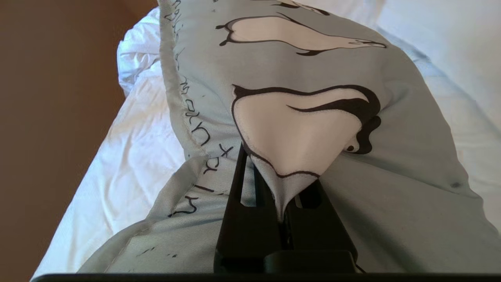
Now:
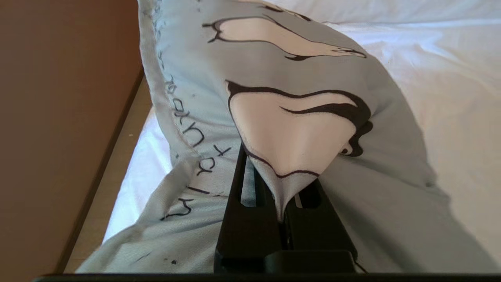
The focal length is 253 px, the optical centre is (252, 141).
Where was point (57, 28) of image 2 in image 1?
[49, 58]
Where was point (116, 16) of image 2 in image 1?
[108, 42]
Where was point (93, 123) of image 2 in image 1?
[82, 141]
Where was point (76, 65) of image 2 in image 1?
[66, 90]
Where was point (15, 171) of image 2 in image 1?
[3, 187]
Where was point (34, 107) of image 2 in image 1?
[24, 130]
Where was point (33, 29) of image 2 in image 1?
[26, 61]
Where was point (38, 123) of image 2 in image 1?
[27, 144]
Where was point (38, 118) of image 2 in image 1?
[28, 140]
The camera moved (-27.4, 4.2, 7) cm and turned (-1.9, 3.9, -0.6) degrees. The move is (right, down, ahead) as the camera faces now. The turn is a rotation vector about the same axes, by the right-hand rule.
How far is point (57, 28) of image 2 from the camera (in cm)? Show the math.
Same point in image 1: (49, 58)
Lens distortion: small
Corrected for the turn = (49, 58) rotated by (1.9, -3.9, 0.6) degrees = (17, 41)
Parallax in x = 17 − 57 = -40 px
Pixels from centre = 17 − 252 = -235 px
Depth = (focal length × move right − pixels from centre × move ahead) ÷ parallax = (253 × (-27.4) − (-235) × 7) ÷ (-40) = (-6932.2 − (-1645)) ÷ (-40) = -5287.2 ÷ (-40) = 132.2 cm
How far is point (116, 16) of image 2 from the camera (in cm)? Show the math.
Same point in image 1: (108, 42)
Lens distortion: small
Corrected for the turn = (108, 42) rotated by (1.9, -3.9, 0.6) degrees = (83, 26)
Parallax in x = 83 − 116 = -33 px
Pixels from centre = 83 − 252 = -169 px
Depth = (focal length × move right − pixels from centre × move ahead) ÷ parallax = (253 × (-27.4) − (-169) × 7) ÷ (-33) = (-6932.2 − (-1183)) ÷ (-33) = -5749.2 ÷ (-33) = 174.2 cm
